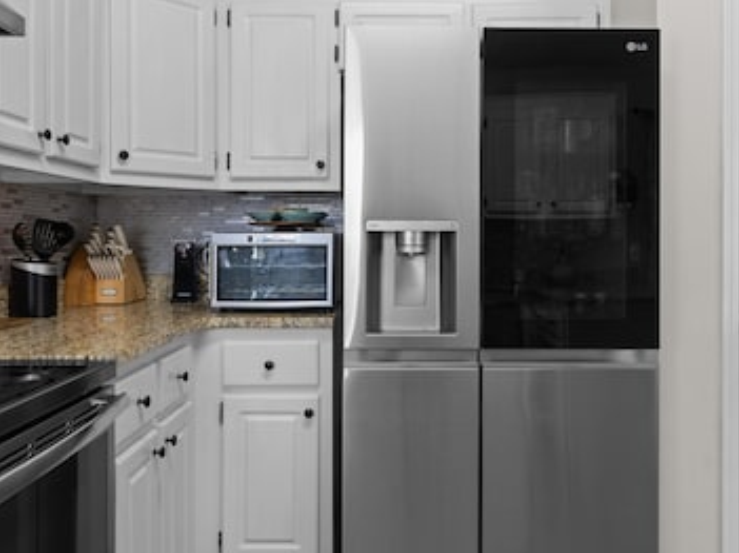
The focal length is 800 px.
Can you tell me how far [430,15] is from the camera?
10.4 ft

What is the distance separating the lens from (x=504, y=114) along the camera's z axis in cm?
240

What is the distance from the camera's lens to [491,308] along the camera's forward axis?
7.99ft

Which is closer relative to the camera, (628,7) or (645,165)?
(645,165)

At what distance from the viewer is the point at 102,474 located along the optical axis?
75.0 inches

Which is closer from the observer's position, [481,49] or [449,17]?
[481,49]

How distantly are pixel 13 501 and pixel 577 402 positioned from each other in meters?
1.58

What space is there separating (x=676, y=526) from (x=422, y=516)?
0.85 m

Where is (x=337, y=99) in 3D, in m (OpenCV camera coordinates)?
(-0.13, -0.72, 3.21)

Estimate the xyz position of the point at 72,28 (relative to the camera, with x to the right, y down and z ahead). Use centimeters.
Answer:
(-96, -81, 259)

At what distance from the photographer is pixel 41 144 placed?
2.38 m

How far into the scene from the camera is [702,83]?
2528mm

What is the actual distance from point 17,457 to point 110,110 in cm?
167

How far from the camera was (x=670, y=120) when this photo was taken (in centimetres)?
255

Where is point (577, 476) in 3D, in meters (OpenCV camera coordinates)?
(0.64, 0.61, 2.45)

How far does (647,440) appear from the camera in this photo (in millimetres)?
2428

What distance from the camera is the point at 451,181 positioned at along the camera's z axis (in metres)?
2.43

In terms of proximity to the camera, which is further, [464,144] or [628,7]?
[628,7]

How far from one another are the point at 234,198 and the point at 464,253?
1430 mm

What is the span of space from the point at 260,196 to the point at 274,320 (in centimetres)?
88

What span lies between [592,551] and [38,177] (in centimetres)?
211
